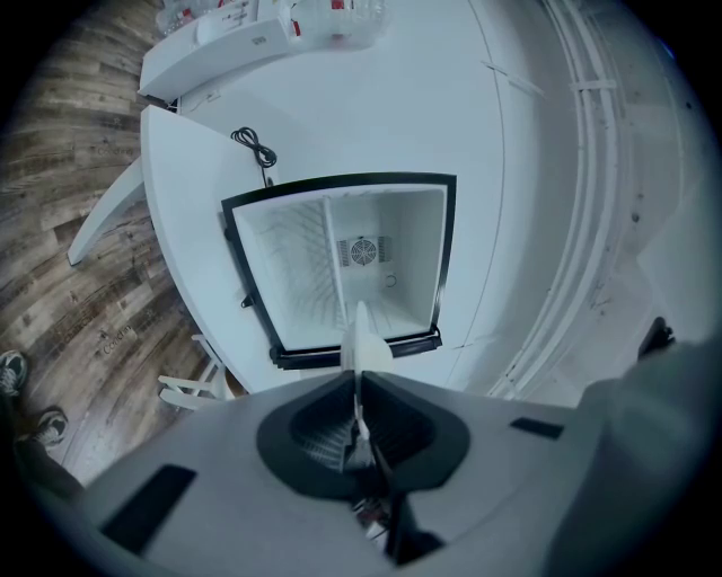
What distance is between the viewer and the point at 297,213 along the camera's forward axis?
0.46 metres

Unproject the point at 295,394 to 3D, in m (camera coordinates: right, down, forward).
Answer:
(-0.031, 0.051, 0.070)

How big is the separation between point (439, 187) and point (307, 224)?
0.37 meters

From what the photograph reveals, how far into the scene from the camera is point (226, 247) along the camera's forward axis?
0.29m

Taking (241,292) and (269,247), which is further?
(269,247)

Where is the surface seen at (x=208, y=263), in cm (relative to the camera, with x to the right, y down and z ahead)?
(-27.0, -4.4, 24.1)

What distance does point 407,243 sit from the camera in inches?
19.70

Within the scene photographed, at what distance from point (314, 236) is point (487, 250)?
4.146 feet

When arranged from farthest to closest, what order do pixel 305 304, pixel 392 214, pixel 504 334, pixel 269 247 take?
pixel 504 334, pixel 305 304, pixel 392 214, pixel 269 247

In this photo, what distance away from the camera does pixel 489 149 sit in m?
0.74

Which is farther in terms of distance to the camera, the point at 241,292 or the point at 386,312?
the point at 386,312

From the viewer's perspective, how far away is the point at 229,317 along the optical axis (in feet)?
0.94

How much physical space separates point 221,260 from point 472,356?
237.2cm

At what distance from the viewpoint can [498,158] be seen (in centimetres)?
77.2

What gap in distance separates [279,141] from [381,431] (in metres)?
0.78

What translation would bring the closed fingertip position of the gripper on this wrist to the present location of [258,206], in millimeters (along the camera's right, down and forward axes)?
(-191, -200, 155)

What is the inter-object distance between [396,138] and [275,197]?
621 mm

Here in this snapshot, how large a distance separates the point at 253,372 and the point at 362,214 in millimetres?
511

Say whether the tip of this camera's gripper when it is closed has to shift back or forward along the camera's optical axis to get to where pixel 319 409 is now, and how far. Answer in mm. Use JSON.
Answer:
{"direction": "back", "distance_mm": 40}

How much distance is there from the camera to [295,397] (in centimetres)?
6.8

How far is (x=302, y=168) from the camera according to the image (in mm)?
571

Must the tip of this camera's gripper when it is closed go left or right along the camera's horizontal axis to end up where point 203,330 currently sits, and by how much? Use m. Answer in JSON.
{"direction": "left", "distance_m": 0.272}

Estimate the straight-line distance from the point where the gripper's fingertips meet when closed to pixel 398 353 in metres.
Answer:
0.36

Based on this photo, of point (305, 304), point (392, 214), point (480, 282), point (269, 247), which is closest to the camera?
point (269, 247)

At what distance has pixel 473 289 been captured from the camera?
4.136ft

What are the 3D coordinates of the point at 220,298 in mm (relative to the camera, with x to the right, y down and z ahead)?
(-264, 20, 269)

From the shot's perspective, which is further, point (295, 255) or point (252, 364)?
point (295, 255)
